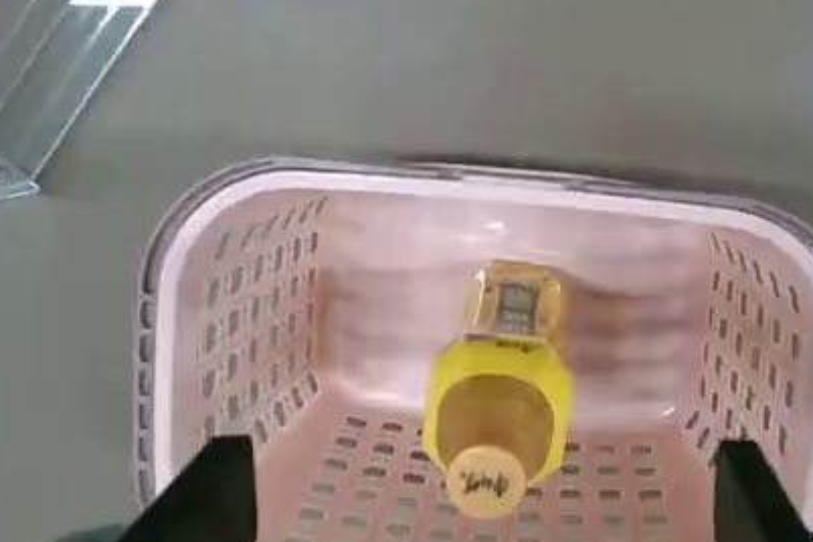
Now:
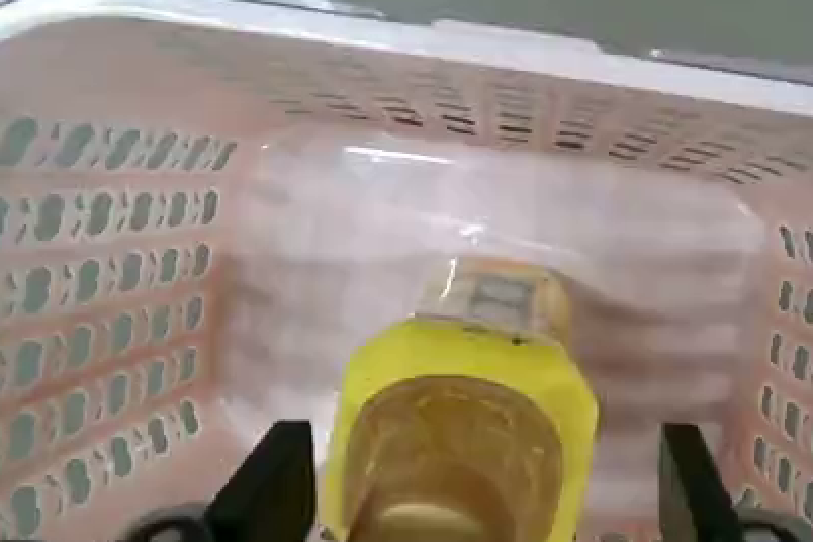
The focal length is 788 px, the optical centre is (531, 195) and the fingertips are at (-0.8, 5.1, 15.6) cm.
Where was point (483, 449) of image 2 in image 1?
[509, 416]
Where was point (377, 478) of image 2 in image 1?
[456, 432]
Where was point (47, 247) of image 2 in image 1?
[236, 297]
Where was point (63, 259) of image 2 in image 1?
[244, 301]
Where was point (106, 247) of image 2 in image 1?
[262, 287]
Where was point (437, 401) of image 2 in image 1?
[484, 389]
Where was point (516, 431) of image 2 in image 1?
[525, 405]
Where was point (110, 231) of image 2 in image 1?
[264, 276]
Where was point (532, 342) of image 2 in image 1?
[535, 350]
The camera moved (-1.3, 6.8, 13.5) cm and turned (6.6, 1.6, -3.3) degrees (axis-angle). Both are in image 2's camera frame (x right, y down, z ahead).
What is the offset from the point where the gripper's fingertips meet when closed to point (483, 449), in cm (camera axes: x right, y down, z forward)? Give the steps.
Same point in image 1: (509, 416)
Lens distortion: small
With the camera's turn undone = (509, 416) rotated by (-6.6, -1.6, 3.3) degrees = (470, 516)
Shift in y = 516 - 449 = 67 px
Pixels from centre = 516 - 195 = 321 px
Depth = (focal length * move down - pixels from centre * move ahead) / shift = (788 * 6.8 - 321 * 13.5) / 67 = (5358.4 - 4333.5) / 67 = 1024.9 / 67 = 15.3 cm
Right of the camera = (x - centre x) * depth / focal length = (483 - 531) * 15.3 / 788 = -0.9 cm
Down from the camera = (y - centre y) * depth / focal length = (449 - 195) * 15.3 / 788 = 4.9 cm
From the fingertips = (right, down, depth) - fingertips = (-0.9, 4.9, 15.3) - (-0.8, 5.1, 15.6) = (-0.1, -0.2, -0.3) cm
If I closed now, would that point be between the fingertips? yes
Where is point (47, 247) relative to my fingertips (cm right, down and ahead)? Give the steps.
Same point in image 1: (236, 297)
Lens distortion: small
With the camera's turn undone = (236, 297) rotated by (-6.6, -1.6, 3.3) degrees = (196, 374)
Shift in x = 196 - 47 = 149 px
Pixels from centre = 196 - 531 = -335 px
Depth = (focal length * move right - pixels from centre * move ahead) / shift = (788 * (-1.3) - (-335) * 13.5) / 149 = (-1024.4 - (-4522.5)) / 149 = 3498.1 / 149 = 23.5 cm
Right of the camera ≈ -14.6 cm
Down from the camera ≈ 1.6 cm
From the fingertips = (right, down, depth) - fingertips = (-14.6, 1.6, 23.5) - (-0.8, 5.1, 15.6) = (-13.8, -3.5, 7.9) cm
If I closed now, would that point be between the fingertips? no
